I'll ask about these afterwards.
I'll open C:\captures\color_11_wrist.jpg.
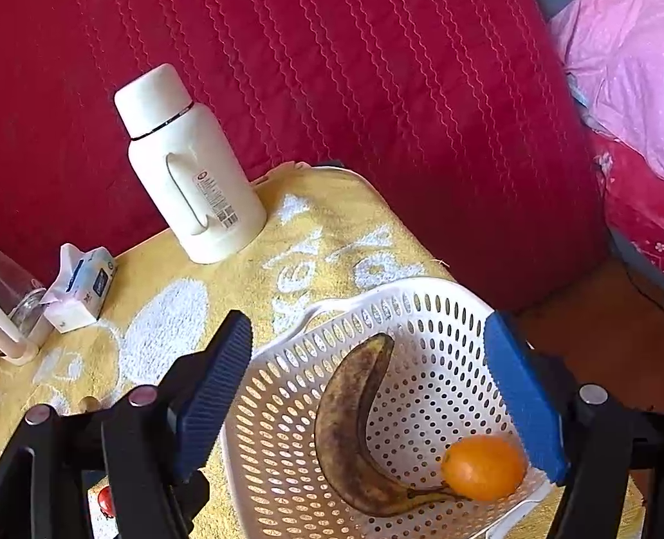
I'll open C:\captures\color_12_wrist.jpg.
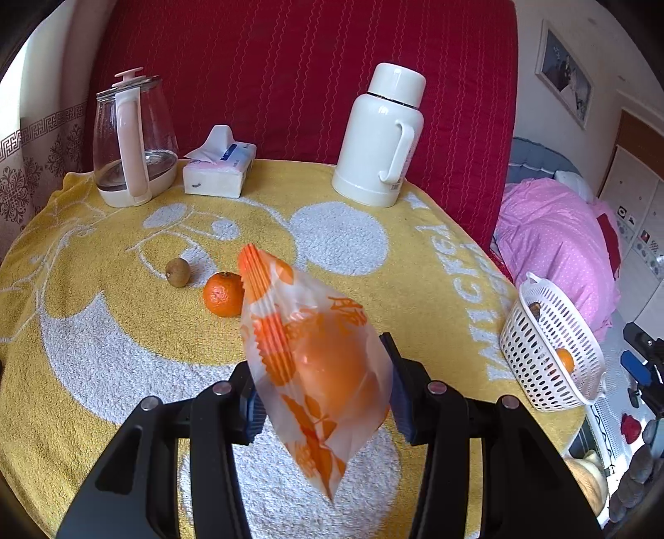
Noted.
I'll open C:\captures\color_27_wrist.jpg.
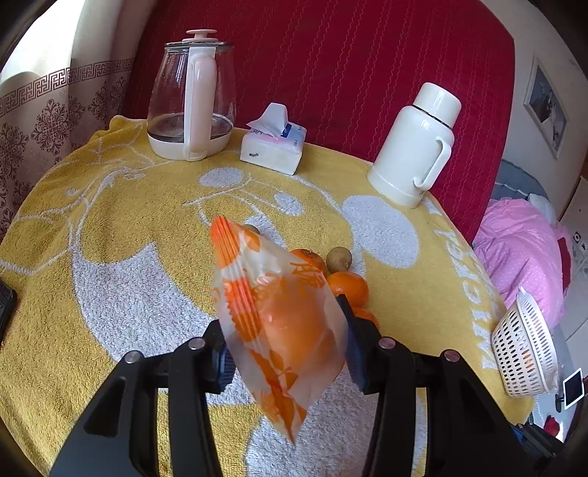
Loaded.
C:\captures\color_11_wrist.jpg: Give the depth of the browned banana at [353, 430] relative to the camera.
The browned banana at [353, 430] sits about 22.6 centimetres away.
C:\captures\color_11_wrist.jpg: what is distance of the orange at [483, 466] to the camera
The orange at [483, 466] sits about 17.3 centimetres away.
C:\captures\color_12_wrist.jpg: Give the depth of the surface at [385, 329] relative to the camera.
23.3 centimetres.
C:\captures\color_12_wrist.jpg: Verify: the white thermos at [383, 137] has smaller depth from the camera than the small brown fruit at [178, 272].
no
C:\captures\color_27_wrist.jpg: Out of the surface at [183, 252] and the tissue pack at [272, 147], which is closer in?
The surface at [183, 252] is nearer the lens.
